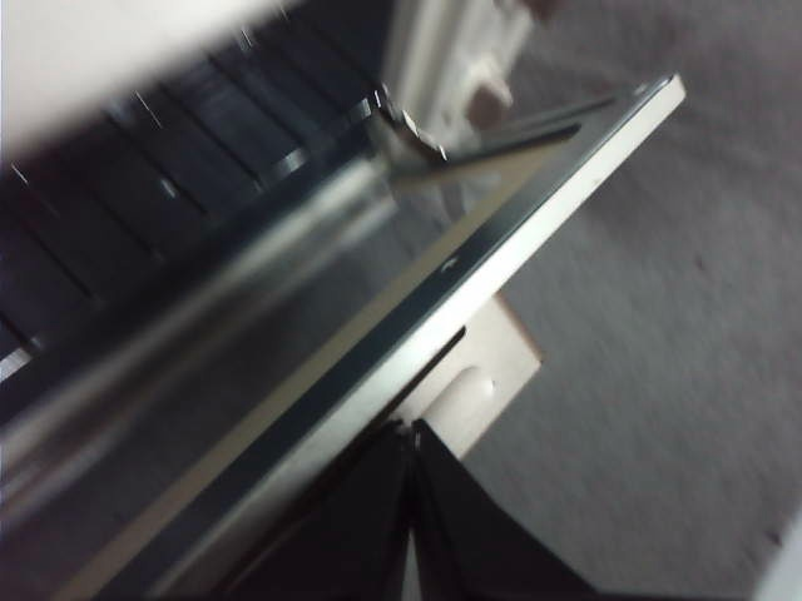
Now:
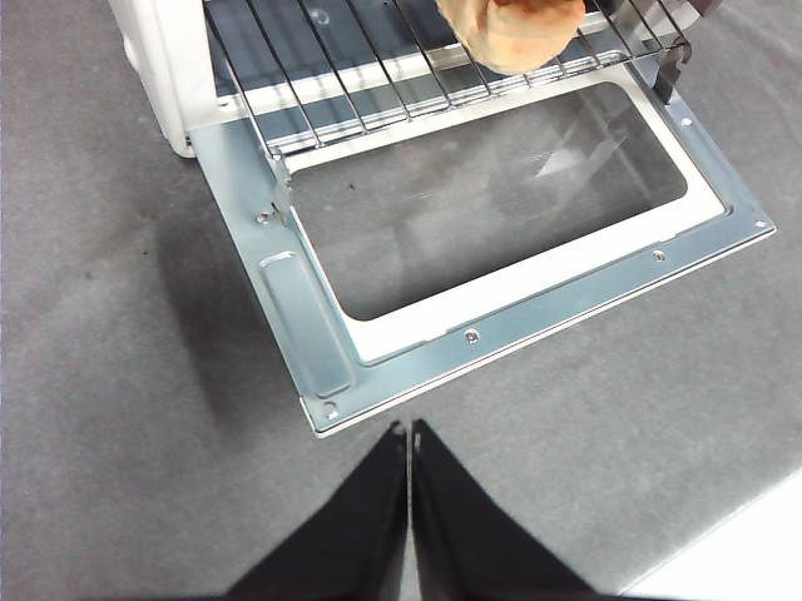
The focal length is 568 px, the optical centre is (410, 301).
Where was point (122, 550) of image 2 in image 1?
out of view
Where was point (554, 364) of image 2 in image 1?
out of view
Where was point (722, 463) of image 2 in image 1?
out of view
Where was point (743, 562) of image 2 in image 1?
out of view
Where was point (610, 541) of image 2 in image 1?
out of view
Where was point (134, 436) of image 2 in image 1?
out of view
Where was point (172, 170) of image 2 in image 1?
out of view
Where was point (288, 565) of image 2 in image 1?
on the gripper
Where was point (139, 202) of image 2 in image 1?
out of view
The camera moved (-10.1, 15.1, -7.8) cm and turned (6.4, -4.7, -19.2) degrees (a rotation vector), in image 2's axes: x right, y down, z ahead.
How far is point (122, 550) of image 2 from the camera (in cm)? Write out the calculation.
Match in image 1: out of view, so can't triangulate
Depth by eye ≈ 24.7 cm
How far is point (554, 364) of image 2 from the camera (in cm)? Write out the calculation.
Match in image 1: out of view, so can't triangulate
Depth by eye ≈ 32.2 cm
